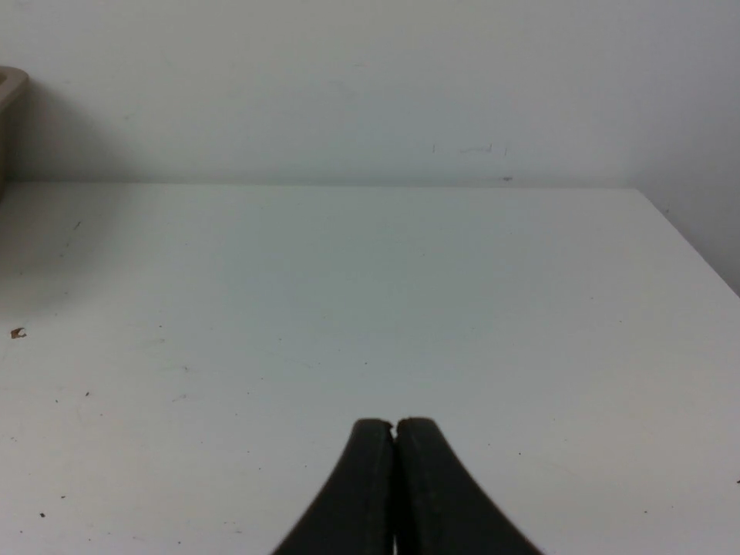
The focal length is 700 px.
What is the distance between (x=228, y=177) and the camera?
1.882 ft

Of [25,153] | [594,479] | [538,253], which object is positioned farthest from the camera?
[25,153]

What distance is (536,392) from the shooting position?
1.221ft

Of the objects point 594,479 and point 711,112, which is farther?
point 711,112

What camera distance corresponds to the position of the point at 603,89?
55.3cm

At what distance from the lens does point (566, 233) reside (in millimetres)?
524

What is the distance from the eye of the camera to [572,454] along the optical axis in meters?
0.335

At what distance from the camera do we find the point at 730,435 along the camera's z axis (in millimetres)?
351

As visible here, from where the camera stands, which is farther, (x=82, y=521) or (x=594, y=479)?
(x=594, y=479)

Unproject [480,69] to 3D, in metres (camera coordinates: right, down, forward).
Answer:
(0.085, -0.159, 0.539)

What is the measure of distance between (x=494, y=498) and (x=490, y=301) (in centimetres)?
15.7

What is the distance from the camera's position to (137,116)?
543mm

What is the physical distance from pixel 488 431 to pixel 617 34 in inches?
13.51

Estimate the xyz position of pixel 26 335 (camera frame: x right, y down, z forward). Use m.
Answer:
(-0.192, 0.033, 0.393)

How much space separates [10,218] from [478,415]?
36.7cm

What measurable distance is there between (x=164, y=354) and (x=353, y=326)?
4.24 inches

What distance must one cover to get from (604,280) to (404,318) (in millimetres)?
146

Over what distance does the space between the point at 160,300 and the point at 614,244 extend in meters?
0.321

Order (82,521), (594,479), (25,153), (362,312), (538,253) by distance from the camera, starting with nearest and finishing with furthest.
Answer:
(82,521), (594,479), (362,312), (538,253), (25,153)

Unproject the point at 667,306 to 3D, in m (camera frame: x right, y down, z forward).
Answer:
(0.190, 0.019, 0.447)

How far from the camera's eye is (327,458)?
1.068 ft

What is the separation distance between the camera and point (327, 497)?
88 mm

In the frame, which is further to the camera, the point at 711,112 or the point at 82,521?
the point at 711,112
